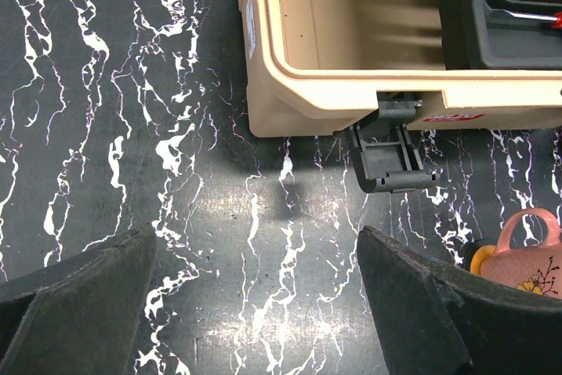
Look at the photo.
Looking at the image, are the gripper's fingertips to the left or to the right of the flowered pink cup near (538, 269)?
A. right B. left
B.
If I jog the gripper right, will it be heading toward the handle near (542, 213)?
A. Yes B. No
A.
Does moving the gripper forward 5 centimeters result in the fingertips passing the handle near (542, 213)?
A. Yes B. No
B.
